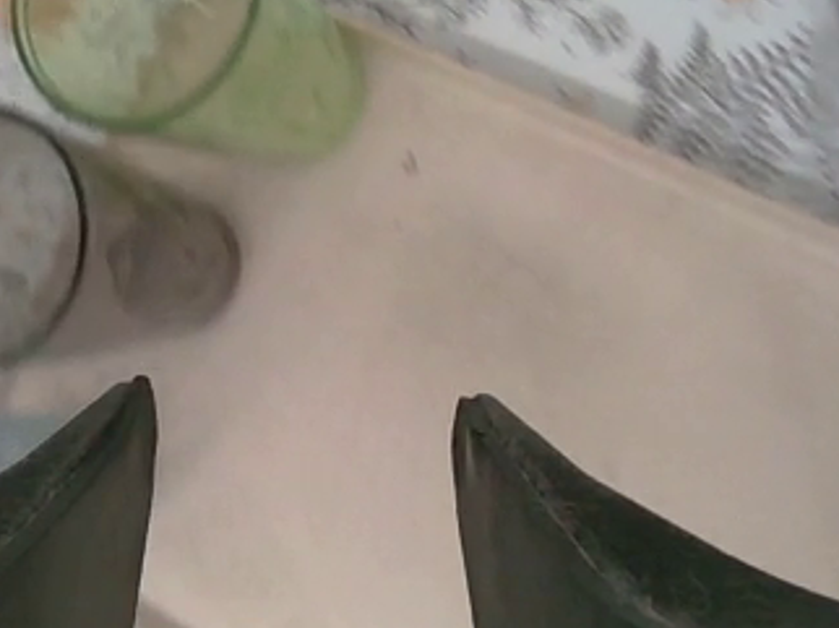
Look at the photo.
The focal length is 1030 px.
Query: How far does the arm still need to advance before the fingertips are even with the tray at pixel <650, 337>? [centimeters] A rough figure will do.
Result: 15 centimeters
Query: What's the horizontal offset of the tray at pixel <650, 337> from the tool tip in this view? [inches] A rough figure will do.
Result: 5 inches right
